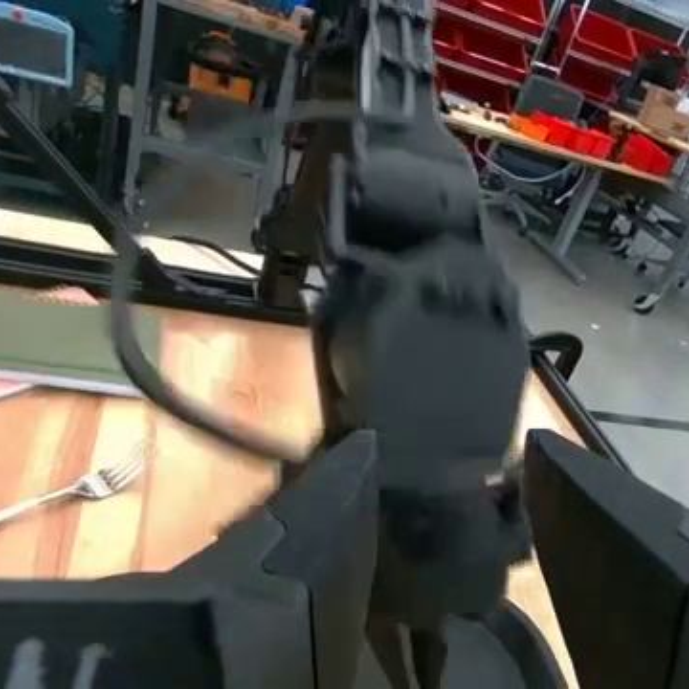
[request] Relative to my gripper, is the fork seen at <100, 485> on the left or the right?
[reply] Left.
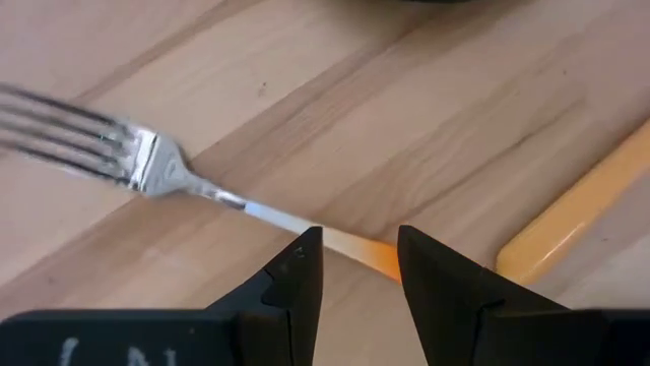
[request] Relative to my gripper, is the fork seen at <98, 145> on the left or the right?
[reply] Left.
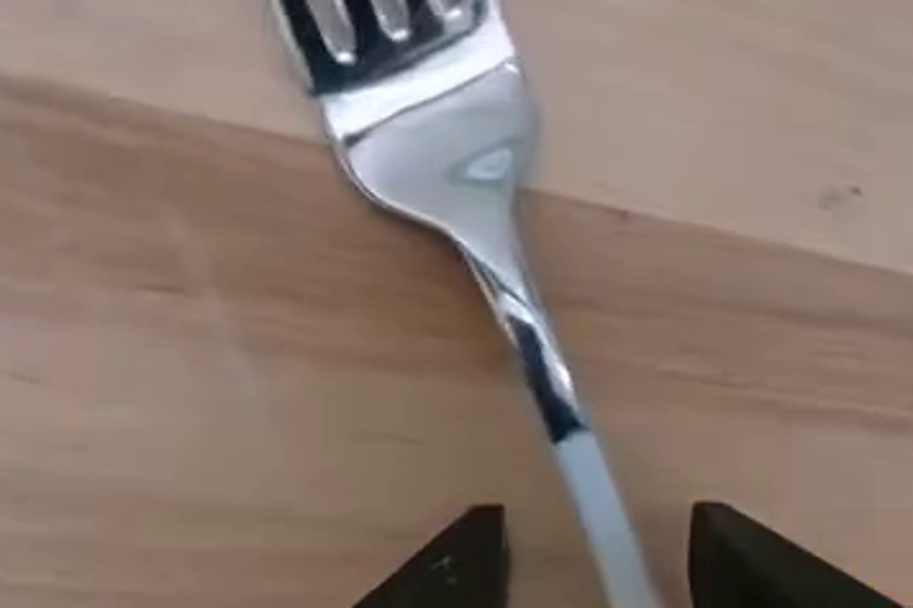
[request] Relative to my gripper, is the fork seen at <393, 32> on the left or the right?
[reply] Left.
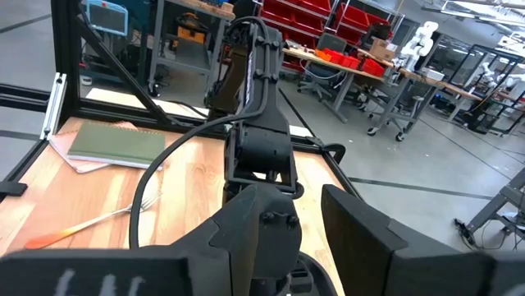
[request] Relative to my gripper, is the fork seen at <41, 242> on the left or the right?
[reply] Left.
